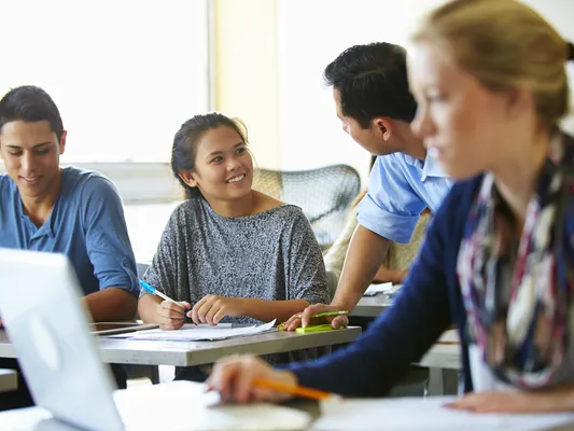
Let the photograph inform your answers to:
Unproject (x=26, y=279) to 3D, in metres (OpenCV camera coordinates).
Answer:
(-0.32, 0.08, 1.18)

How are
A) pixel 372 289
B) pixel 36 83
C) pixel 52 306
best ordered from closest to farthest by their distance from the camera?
1. pixel 52 306
2. pixel 372 289
3. pixel 36 83

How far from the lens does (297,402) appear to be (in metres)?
1.33

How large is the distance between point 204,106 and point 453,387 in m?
4.53

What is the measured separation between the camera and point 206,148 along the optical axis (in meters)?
2.89

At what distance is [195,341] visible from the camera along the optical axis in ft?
6.97

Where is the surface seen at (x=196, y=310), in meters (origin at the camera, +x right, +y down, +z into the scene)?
(-0.23, 0.24, 2.46)

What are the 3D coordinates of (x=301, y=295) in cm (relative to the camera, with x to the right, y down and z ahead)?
(4, 22, 267)

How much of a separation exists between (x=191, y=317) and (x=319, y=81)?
146 inches

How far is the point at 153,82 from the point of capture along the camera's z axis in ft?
18.0

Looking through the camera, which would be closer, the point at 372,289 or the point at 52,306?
the point at 52,306

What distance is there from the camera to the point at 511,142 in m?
1.20

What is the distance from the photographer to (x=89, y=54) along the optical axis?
197 inches

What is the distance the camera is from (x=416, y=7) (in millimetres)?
5414

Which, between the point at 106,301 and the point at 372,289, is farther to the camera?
the point at 372,289

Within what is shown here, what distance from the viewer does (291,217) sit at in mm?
2775

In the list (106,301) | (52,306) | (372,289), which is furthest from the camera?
(372,289)

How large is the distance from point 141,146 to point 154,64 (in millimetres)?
510

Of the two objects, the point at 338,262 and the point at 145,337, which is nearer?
the point at 145,337

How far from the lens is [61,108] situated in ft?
15.8

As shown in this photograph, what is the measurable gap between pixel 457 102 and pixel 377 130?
4.34 ft

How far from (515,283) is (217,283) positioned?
5.60 ft

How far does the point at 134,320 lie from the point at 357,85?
3.08 ft
